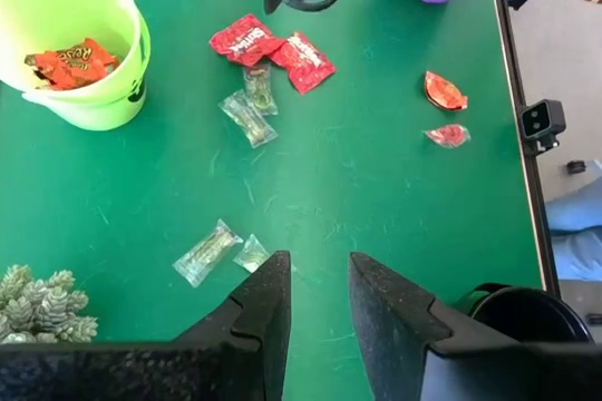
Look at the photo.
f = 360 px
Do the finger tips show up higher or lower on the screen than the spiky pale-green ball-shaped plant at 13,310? higher
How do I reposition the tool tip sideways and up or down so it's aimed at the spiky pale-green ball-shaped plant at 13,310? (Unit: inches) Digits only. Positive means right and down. [-8.8, 4.6]
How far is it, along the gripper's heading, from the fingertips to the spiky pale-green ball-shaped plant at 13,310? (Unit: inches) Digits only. 5.3
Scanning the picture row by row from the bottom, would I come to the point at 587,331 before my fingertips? yes
